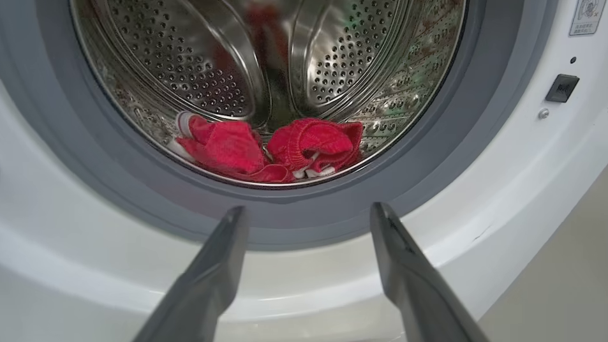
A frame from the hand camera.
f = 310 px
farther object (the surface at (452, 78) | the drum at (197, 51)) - the drum at (197, 51)
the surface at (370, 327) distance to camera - 36 cm
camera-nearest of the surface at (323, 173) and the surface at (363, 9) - the surface at (323, 173)
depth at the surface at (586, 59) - 20 cm
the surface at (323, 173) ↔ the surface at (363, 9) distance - 28 cm
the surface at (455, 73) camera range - 24 cm
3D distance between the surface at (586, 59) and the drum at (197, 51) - 44 cm
